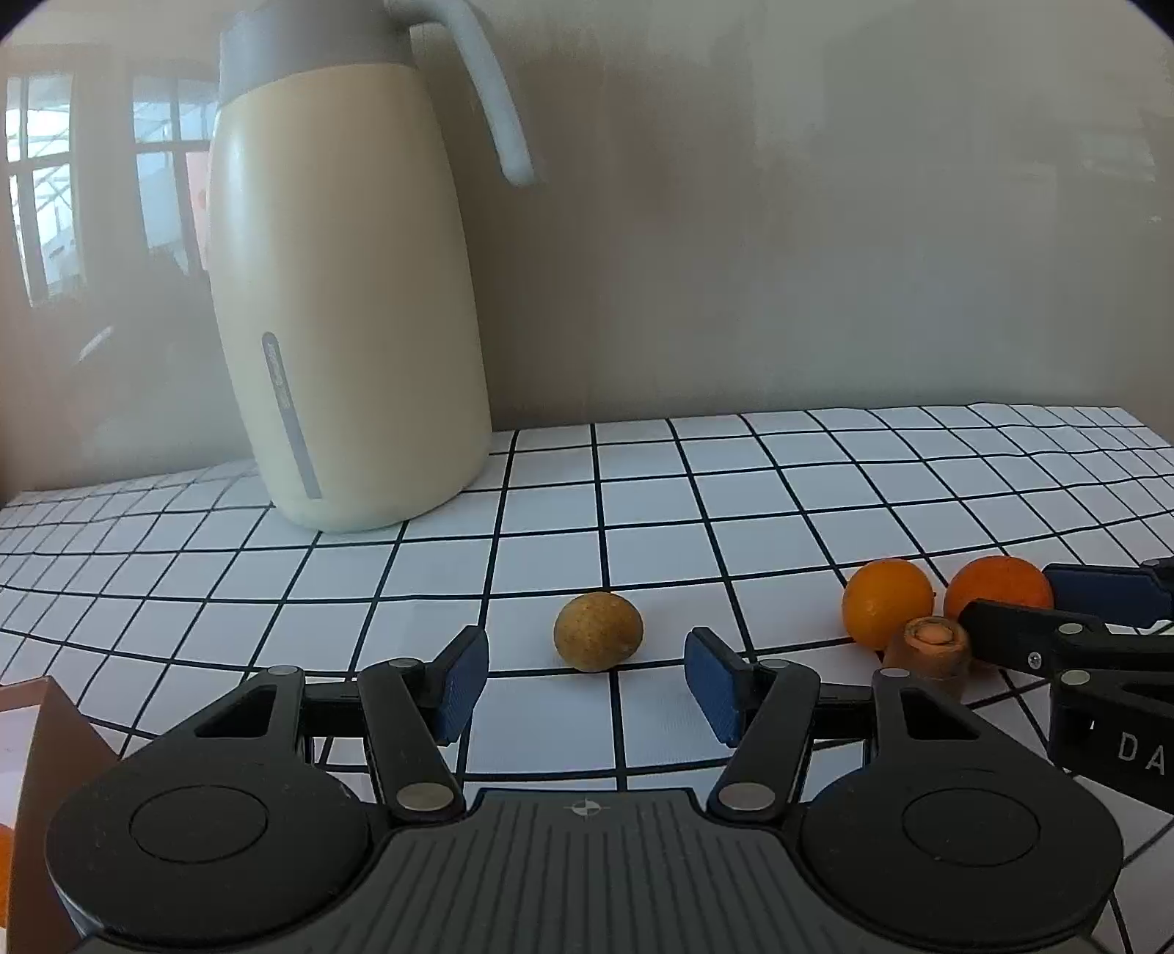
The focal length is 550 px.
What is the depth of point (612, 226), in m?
0.29
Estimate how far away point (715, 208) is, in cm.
28.6
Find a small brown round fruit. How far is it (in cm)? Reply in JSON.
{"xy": [596, 627], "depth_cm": 16.7}
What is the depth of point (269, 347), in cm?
19.9
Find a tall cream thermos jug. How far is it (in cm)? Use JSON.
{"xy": [336, 240], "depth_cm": 18.8}
